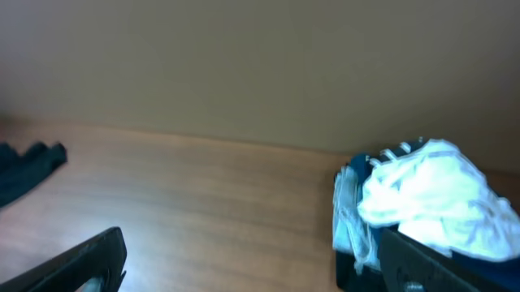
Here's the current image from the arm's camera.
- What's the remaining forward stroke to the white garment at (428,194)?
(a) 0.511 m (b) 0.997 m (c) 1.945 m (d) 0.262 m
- d
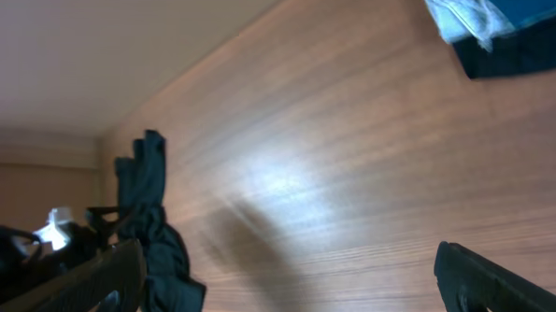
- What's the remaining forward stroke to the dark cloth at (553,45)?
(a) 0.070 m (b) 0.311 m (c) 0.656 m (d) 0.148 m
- b
